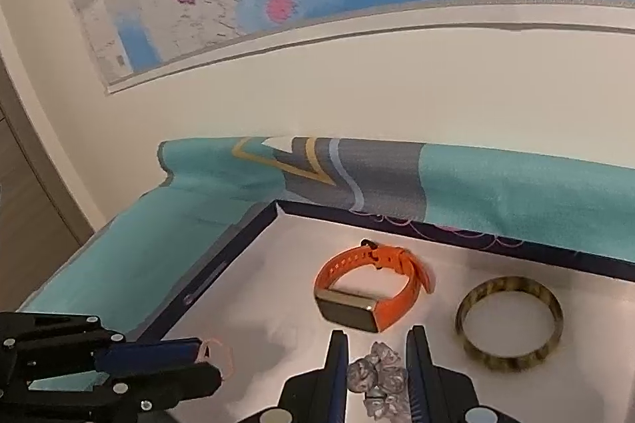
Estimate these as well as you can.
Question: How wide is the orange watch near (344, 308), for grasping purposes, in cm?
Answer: 6.8cm

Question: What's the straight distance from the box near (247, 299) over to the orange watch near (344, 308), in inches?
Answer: 3.7in

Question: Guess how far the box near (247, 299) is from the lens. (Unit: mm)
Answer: 294mm

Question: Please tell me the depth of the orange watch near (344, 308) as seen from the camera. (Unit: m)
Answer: 0.238m

